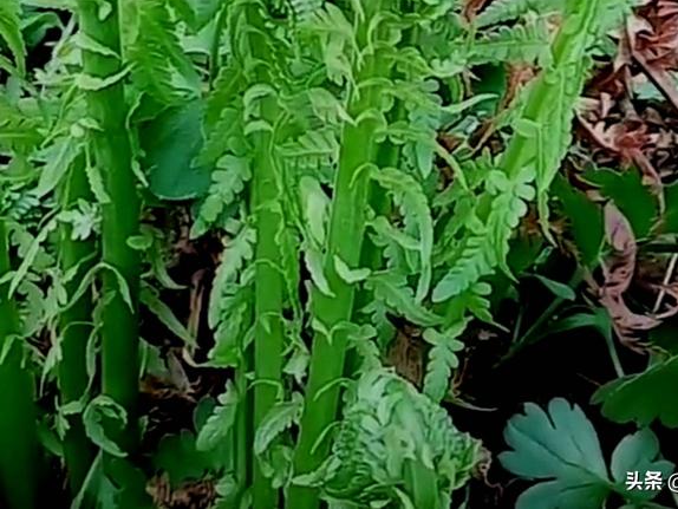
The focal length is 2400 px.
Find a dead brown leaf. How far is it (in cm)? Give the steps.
Position in the image: (621, 280)
Edges: (612, 203), (630, 347)
Size in pixels = sqrt((630 - 612)**2 + (347 - 203)**2) = 145 px
Actual size ~ 3.9 cm
Distance from the camera = focal length * actual size / size in pixels = 2400 * 3.9 / 145 = 64.6 cm
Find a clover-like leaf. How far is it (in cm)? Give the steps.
Position in the image: (572, 458)
Edges: (503, 452), (667, 472)
Size in pixels = sqrt((667 - 503)**2 + (472 - 452)**2) = 165 px
Actual size ~ 4.3 cm
Distance from the camera = focal length * actual size / size in pixels = 2400 * 4.3 / 165 = 62.5 cm
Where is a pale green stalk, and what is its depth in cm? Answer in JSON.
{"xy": [106, 62], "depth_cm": 53.4}
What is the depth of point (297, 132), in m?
0.55
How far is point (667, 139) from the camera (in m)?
0.69
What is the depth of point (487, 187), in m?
0.55
